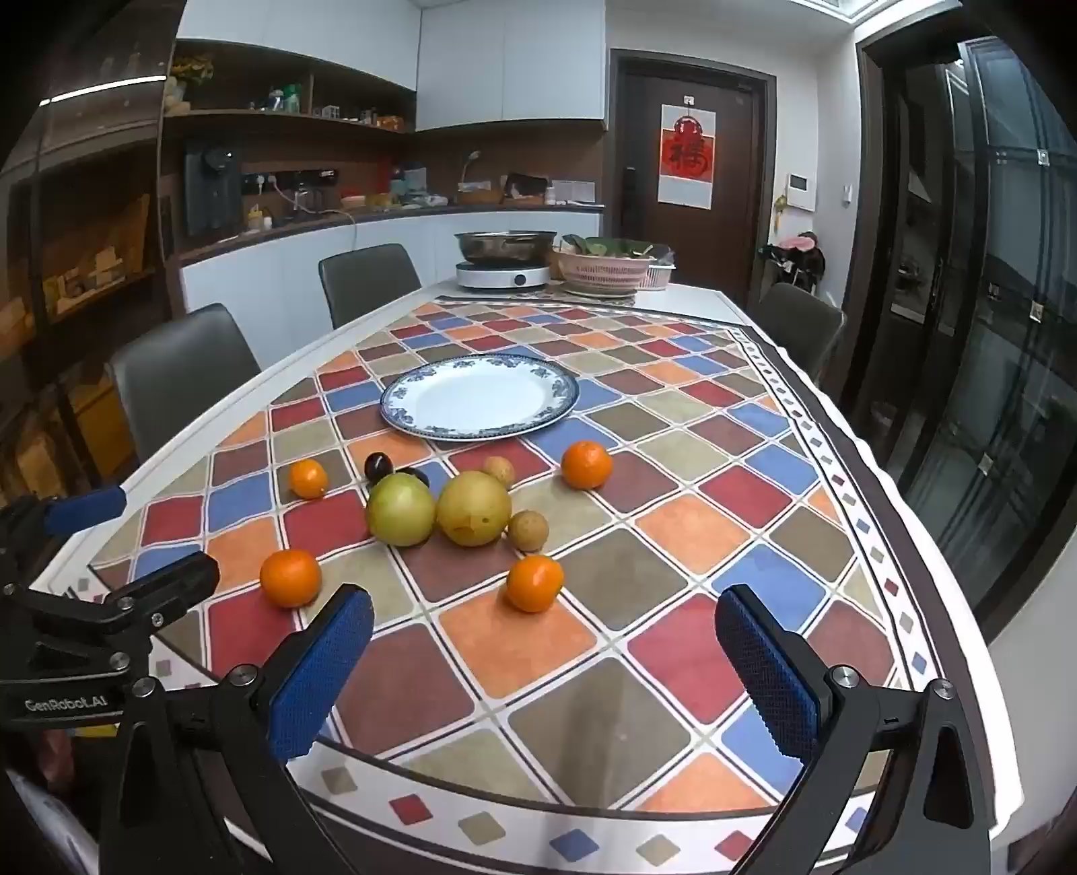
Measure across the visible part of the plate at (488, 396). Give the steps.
True span: about 21.5 cm
Opposite edges: (380, 408), (577, 385)
Apparent span = sqrt((577 - 380)^2 + (408 - 385)^2) = 198 px
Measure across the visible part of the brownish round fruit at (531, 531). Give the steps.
True span: about 2.6 cm
Opposite edges: (507, 531), (548, 531)
Apparent span = 548 - 507 = 41 px
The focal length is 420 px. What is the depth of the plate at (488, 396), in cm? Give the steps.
Distance from the camera = focal length * true span / apparent span = 420 * 21.5 / 198 = 45.6 cm
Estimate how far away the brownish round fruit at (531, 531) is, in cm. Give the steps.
Distance from the camera = focal length * true span / apparent span = 420 * 2.6 / 41 = 26.6 cm
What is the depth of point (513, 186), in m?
1.929
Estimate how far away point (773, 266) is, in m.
1.893
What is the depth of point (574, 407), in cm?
44.4
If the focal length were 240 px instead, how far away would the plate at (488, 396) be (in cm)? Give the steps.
Distance from the camera = focal length * true span / apparent span = 240 * 21.5 / 198 = 26.1 cm
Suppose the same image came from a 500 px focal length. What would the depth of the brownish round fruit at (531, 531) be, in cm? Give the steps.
Distance from the camera = focal length * true span / apparent span = 500 * 2.6 / 41 = 31.7 cm
